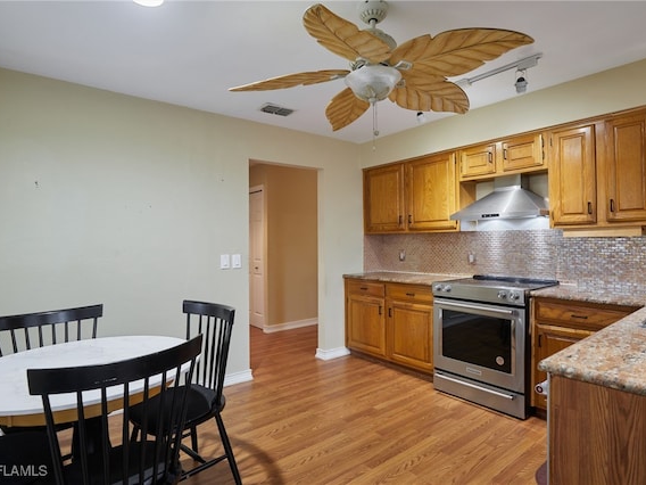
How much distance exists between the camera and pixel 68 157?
2.87 metres

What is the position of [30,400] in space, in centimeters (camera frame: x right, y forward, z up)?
(-103, 139, -56)

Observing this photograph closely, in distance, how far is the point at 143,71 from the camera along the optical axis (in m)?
2.70

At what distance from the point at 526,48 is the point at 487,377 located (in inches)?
91.5

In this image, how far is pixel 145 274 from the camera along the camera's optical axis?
318cm

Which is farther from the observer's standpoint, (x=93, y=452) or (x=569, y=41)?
(x=569, y=41)

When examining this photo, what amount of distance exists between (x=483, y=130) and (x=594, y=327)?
184 centimetres

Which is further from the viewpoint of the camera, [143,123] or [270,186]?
[270,186]

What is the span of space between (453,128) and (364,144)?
3.95 ft

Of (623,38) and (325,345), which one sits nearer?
(623,38)

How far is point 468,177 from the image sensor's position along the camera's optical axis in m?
3.56

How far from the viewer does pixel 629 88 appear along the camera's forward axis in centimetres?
255

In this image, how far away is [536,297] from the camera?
270 cm

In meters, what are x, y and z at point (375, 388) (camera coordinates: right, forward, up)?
(0.47, 3.38, -1.29)

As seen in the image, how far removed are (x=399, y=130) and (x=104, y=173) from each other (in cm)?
281

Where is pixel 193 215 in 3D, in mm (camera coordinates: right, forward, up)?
(-1136, 3427, 236)

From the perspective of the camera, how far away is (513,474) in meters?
2.09

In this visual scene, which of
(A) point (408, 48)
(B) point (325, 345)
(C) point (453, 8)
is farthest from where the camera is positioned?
(B) point (325, 345)

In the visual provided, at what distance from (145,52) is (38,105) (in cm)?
97

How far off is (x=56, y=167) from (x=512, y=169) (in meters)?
3.54

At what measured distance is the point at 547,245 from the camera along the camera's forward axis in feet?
10.8

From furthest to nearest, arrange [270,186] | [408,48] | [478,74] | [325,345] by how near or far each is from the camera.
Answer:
1. [270,186]
2. [325,345]
3. [478,74]
4. [408,48]

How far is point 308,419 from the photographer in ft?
9.19
